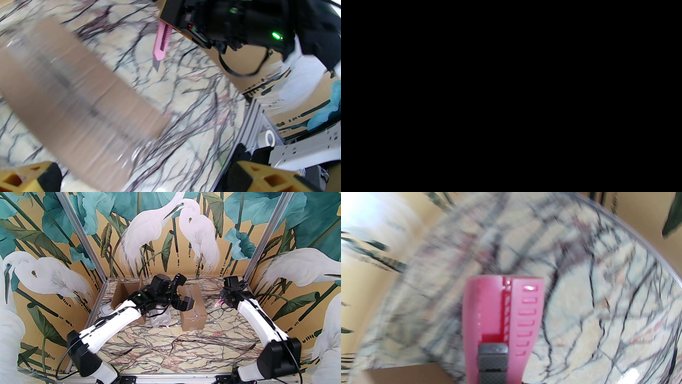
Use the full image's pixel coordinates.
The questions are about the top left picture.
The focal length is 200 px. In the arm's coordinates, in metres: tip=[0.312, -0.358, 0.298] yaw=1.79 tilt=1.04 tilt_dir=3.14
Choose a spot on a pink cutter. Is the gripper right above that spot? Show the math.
Pink cutter: pixel (162, 40)
Going straight down, the gripper lands at: (96, 174)
Error right in the image ≈ 0.083 m
Error up in the image ≈ 0.198 m
Image right, in the arm's axes = (cos(yaw), sin(yaw)) = (cos(1.79), sin(1.79)) = (-0.217, 0.976)
Image up, in the arm's axes = (-sin(yaw), cos(yaw)) = (-0.976, -0.217)
Move = error right × image right + error up × image up = 0.083 × (-0.217, 0.976) + 0.198 × (-0.976, -0.217) = (-0.211, 0.038) m
Target = tip + move = (0.312, -0.358) + (-0.211, 0.038) = (0.101, -0.320) m
Length of the move = √((-0.211)² + 0.038²) = 0.214 m
Lined up (within 0.02 m)? 0.214 ≥ 0.02, so no
